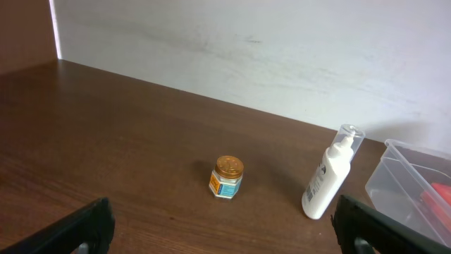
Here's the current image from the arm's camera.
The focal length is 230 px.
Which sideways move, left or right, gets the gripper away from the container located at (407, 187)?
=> left
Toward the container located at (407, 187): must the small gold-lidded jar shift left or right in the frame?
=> right
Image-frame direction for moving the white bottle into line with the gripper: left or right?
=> left
